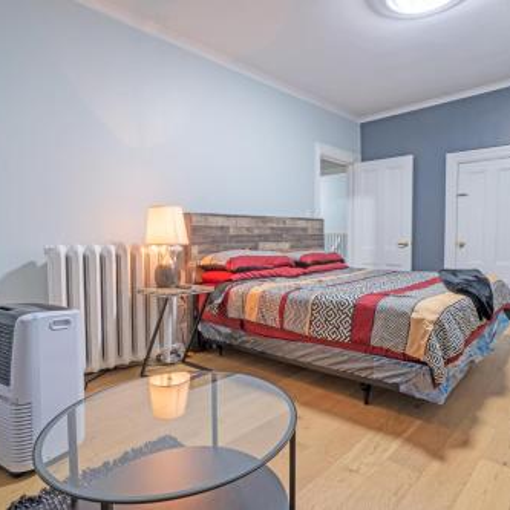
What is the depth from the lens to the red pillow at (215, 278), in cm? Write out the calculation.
Opposite edges: (200, 277), (232, 277)
Real span across the line of sight: about 24.7 cm
Span in pixels = 232 - 200 = 32 px
Focal length: about 360 px
Depth = focal length * real span / span in pixels = 360 * 24.7 / 32 = 277.9 cm
